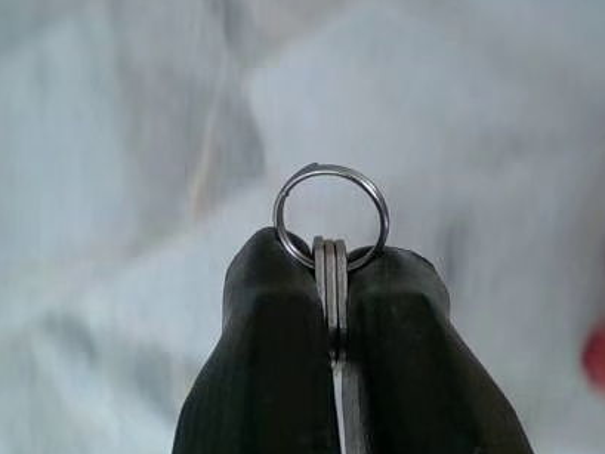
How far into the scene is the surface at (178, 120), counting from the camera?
0.742 m

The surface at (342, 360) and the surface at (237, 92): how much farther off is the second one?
0.657 m

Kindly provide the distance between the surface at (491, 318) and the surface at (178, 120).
0.436 m

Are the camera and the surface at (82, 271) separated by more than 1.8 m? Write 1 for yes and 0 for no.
0

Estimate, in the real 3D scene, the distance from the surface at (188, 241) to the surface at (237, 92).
0.192 m

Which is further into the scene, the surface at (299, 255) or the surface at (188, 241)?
The surface at (188, 241)

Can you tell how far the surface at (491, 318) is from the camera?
0.662 m

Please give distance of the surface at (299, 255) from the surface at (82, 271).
0.702 m

